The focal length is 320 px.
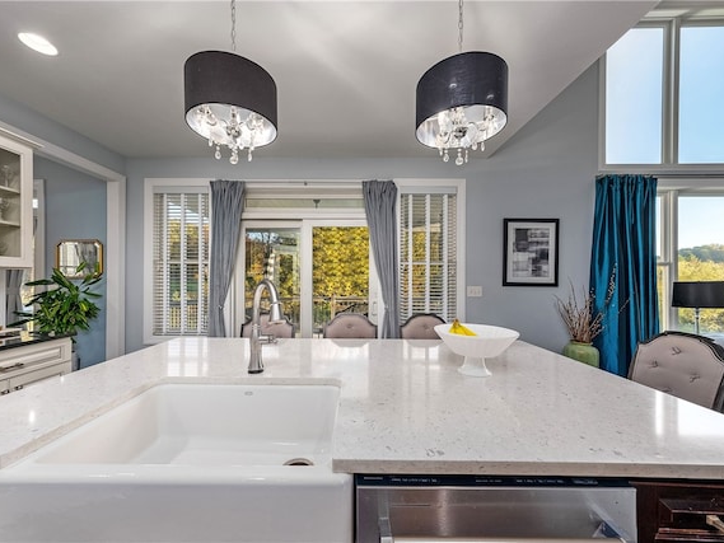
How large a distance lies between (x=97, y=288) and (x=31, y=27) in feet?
8.40

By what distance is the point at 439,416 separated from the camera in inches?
32.7

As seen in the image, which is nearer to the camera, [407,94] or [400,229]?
[407,94]

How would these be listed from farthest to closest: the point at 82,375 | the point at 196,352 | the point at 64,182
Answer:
the point at 64,182 → the point at 196,352 → the point at 82,375

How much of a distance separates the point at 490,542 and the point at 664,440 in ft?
1.55

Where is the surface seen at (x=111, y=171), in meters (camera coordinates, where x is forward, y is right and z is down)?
(3.17, -2.57, -1.03)

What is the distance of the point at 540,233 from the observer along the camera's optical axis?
3490 mm

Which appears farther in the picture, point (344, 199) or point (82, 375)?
point (344, 199)

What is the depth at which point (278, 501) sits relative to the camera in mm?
596

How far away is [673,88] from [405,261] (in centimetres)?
352

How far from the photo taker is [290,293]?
3658 millimetres

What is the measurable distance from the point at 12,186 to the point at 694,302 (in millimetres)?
5697

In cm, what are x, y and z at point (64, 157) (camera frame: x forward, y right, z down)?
(265, -256, -98)

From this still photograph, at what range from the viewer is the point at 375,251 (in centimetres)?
348

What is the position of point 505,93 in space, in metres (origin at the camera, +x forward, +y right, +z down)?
(1.22, 0.55, -0.68)

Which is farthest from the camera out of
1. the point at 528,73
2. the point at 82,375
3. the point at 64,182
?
the point at 64,182

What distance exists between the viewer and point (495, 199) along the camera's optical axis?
11.5ft

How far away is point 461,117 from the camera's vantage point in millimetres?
1395

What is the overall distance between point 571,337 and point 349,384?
3264 millimetres

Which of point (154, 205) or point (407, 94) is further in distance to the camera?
point (154, 205)

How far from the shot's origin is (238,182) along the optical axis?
3417mm

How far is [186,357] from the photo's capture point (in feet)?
4.60

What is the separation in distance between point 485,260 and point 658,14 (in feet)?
10.7
